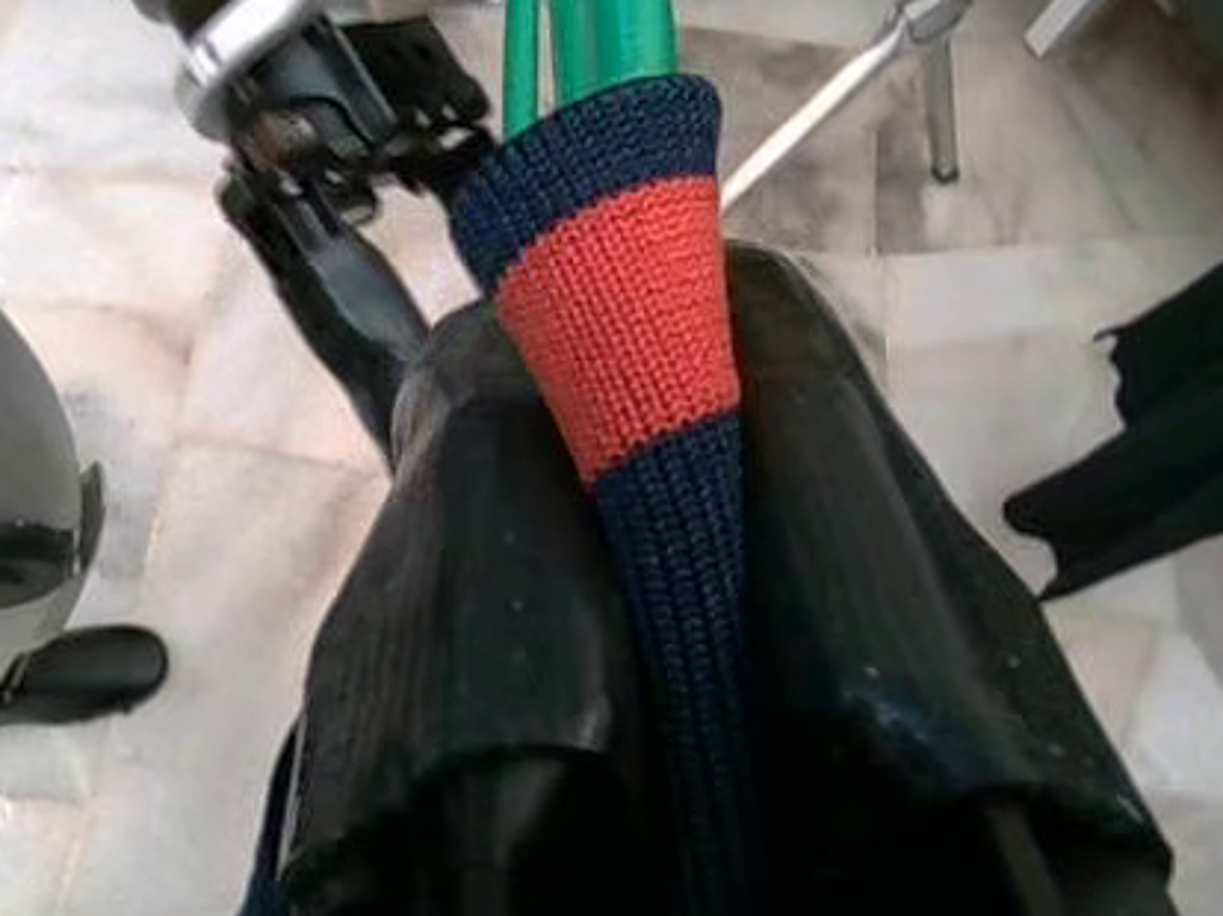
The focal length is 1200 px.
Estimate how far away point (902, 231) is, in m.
1.22
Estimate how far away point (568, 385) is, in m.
0.06
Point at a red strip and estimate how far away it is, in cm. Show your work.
Location: (615, 305)
Edges: (589, 211), (697, 422)
Apparent span = sqrt((697 - 589)^2 + (422 - 211)^2) = 237 px
True span: about 1.2 cm
Depth = focal length * true span / apparent span = 1200 * 1.2 / 237 = 6.1 cm
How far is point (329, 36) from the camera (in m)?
0.26
